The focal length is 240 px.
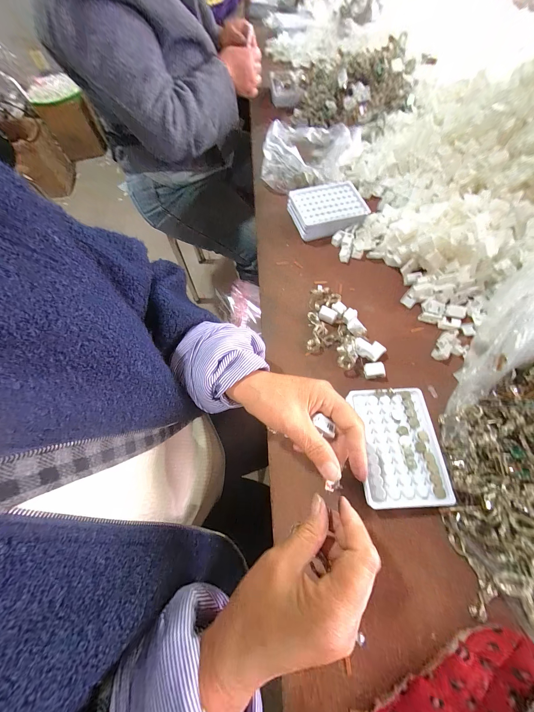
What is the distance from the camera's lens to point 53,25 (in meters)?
0.439

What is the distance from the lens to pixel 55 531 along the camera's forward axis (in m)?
0.167

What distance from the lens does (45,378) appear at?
16.7 cm

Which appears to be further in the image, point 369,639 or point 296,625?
point 369,639

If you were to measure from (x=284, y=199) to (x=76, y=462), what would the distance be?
574 mm

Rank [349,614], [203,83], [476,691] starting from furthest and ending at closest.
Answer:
[203,83] > [476,691] > [349,614]

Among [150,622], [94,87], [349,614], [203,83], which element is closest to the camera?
[349,614]

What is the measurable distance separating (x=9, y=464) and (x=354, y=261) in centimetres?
50.4

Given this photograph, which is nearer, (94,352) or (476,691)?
(94,352)

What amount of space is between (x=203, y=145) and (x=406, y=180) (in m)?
0.481

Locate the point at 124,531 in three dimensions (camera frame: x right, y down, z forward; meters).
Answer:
(-0.123, 0.152, 0.206)

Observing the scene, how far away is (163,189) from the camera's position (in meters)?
0.720

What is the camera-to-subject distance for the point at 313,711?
0.733ft

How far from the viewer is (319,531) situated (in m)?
0.197

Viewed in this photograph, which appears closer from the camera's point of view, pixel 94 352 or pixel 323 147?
pixel 94 352

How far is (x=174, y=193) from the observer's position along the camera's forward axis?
72.6 centimetres

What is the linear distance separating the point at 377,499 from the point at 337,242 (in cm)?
42.4

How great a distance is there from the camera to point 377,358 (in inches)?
13.91

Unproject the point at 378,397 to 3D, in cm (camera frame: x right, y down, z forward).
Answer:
(14.6, 5.4, 31.2)

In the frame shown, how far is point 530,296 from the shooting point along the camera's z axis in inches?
11.77

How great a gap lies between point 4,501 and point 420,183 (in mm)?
710

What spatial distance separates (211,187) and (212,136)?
0.150 meters

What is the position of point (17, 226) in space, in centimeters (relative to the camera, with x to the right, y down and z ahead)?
(-16.7, -8.7, 16.0)
